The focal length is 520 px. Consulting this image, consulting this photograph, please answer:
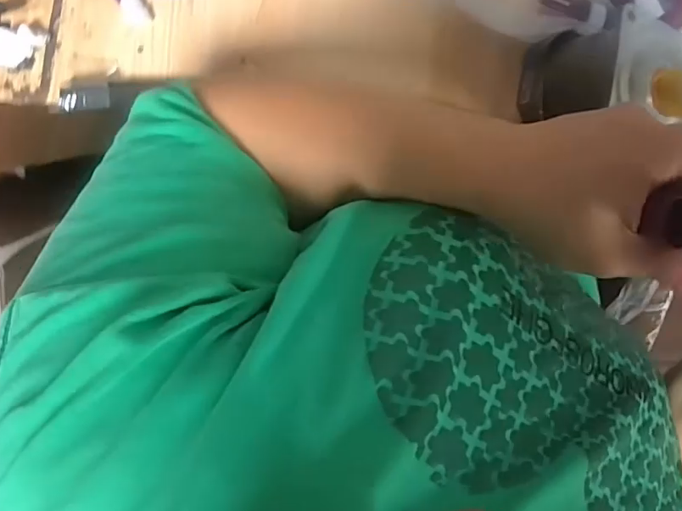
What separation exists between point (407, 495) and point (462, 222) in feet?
0.416

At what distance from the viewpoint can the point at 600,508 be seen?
0.196m

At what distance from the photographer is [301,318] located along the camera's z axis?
186 millimetres

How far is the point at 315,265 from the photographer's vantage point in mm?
203

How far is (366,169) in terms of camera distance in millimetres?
253

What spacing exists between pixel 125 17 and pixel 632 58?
389 millimetres

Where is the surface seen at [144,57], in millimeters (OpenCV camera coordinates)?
(-158, -167, 391)

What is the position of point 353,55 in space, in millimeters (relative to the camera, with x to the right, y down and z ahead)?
(16, -163, 410)

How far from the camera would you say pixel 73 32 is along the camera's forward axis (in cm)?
37.8

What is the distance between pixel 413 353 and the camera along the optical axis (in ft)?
0.628

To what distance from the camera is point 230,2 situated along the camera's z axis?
0.386 metres

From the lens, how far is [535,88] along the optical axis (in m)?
0.395

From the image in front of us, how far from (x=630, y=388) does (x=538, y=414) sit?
0.250 feet

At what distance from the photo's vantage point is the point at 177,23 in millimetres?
386

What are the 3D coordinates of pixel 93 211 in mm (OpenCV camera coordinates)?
(-108, -19, 210)
